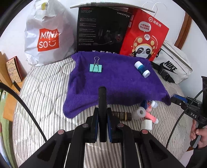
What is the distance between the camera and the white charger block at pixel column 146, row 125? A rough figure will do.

17 cm

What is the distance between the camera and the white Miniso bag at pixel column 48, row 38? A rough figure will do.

17 cm

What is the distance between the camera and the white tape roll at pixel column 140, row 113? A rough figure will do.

19 cm

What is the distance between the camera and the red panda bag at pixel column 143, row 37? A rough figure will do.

27 cm

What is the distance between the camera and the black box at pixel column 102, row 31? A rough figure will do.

26 cm

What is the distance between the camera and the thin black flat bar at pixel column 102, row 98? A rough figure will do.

11 cm

